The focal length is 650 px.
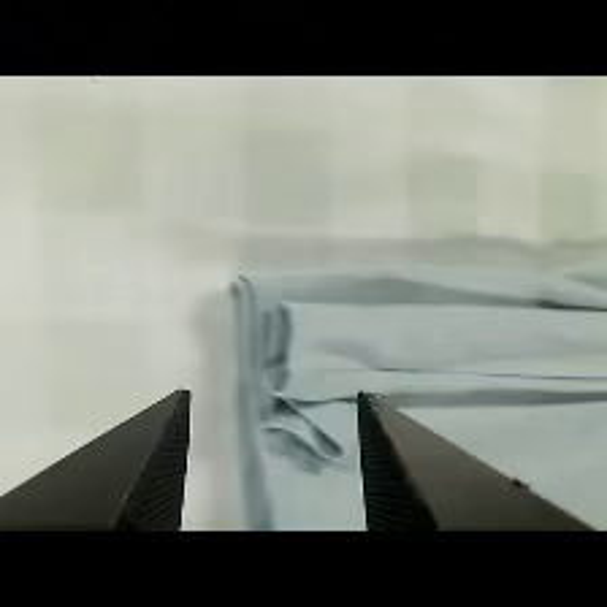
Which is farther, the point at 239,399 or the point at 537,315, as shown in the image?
the point at 537,315

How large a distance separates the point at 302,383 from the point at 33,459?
10.9 centimetres

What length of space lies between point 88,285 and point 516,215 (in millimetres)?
203

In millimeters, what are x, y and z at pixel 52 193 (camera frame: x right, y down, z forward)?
(-83, -43, 235)

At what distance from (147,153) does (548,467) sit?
9.67 inches

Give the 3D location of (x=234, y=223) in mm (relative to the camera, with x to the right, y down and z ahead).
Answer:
(-19, -36, 262)

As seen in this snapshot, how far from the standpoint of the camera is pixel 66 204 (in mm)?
237

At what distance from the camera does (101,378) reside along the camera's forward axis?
246mm

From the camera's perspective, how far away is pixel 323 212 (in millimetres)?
277

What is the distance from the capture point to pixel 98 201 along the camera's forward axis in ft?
0.79

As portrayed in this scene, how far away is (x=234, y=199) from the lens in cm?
26.2

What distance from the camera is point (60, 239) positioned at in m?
0.24

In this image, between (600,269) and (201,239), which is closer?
(201,239)

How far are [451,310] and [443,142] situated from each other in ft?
0.25

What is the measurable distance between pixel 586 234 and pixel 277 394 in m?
0.18

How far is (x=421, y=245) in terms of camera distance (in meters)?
0.30

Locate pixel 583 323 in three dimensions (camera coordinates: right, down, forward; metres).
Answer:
(0.155, 0.005, 0.335)

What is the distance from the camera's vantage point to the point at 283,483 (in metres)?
0.28

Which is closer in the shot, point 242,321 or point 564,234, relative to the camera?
point 242,321

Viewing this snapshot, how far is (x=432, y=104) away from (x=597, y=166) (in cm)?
10.4

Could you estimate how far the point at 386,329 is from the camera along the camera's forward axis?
292 mm
